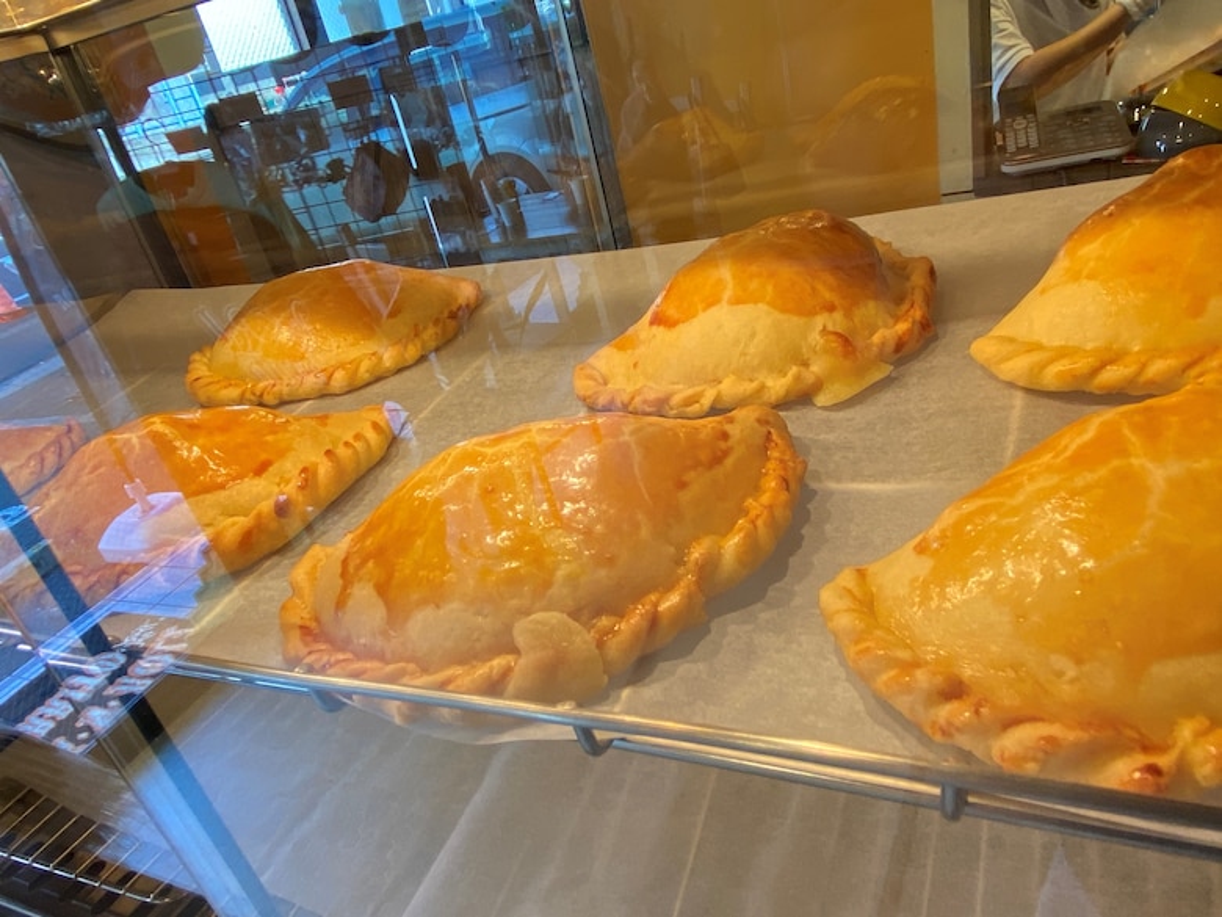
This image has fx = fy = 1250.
For the log: distance between point (513, 497) and the baked turnover pastry at (544, 557)? Tell me briefly.
distance from point (513, 497) to the baked turnover pastry at (544, 557) is roughly 0.022 m
How far away does the baked turnover pastry at (544, 557) sit from the point where this was shot? Tell me briefly.
Looking through the camera, the baked turnover pastry at (544, 557) is about 0.357 m away.
Report the depth value at point (513, 497). Tell me briefly.
In camera coordinates, point (513, 497) has a depth of 0.367 m.
Point (502, 152) is less than 0.9 m from camera, true?
Yes.
Find the depth of point (669, 590). Tell me briefly.
The range from the camera to point (669, 590) is 0.357 m.
Distance of point (694, 480) from the lens? Tell me briefly.
Point (694, 480) lies at roughly 0.379 m from the camera.
